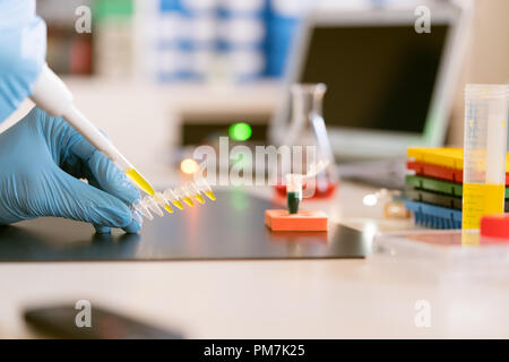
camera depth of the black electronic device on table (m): 0.98
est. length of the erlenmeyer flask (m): 0.14
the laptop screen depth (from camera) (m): 1.98
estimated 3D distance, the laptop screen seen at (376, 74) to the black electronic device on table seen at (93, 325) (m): 1.09
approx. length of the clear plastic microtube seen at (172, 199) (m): 0.08
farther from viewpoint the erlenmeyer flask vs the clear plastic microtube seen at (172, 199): erlenmeyer flask
